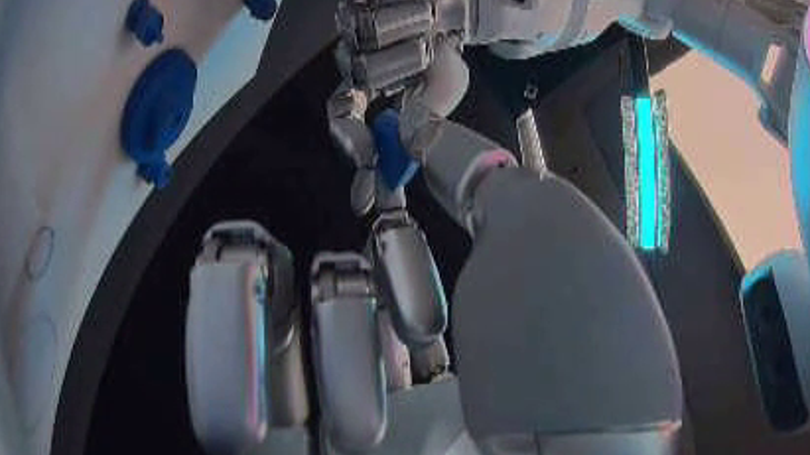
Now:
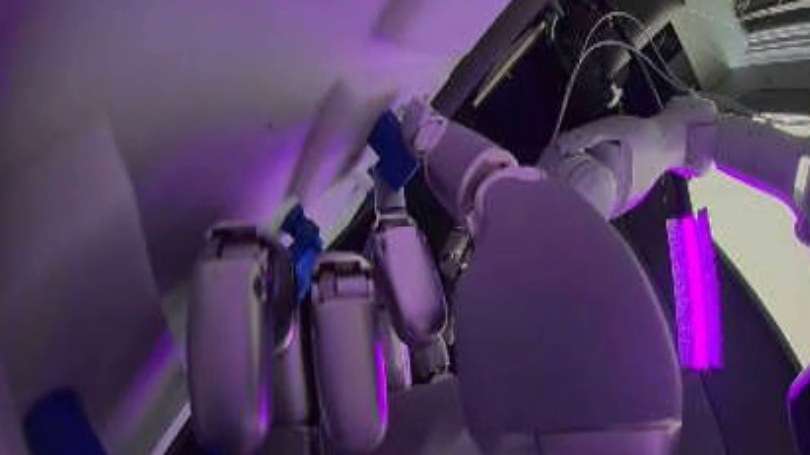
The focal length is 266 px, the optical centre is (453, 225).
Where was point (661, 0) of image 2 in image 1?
out of view
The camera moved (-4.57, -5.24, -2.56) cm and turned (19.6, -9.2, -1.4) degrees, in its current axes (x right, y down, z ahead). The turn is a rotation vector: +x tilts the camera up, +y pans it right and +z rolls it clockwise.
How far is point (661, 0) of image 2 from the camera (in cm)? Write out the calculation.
Match in image 1: out of view, so can't triangulate
Depth by eye ~ 85.4 cm
